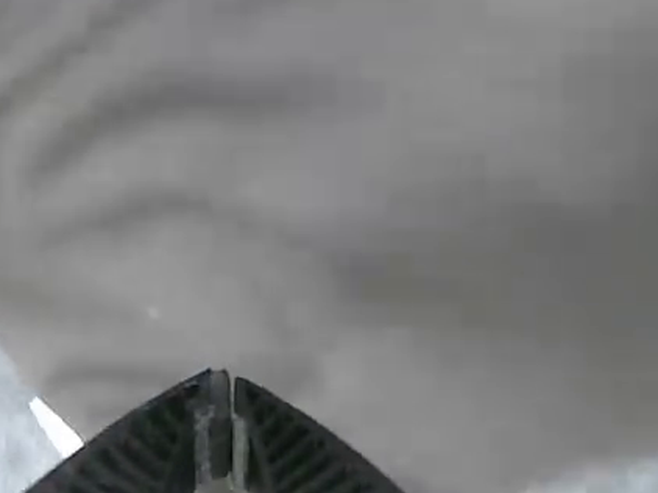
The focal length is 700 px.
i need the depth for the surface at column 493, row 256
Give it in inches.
6.7 in
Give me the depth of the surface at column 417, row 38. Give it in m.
0.144 m
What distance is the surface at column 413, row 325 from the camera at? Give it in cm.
17.8 cm
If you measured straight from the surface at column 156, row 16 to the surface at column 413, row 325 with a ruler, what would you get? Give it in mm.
94 mm
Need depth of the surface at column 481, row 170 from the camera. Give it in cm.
15.8 cm
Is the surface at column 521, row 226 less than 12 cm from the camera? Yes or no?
no
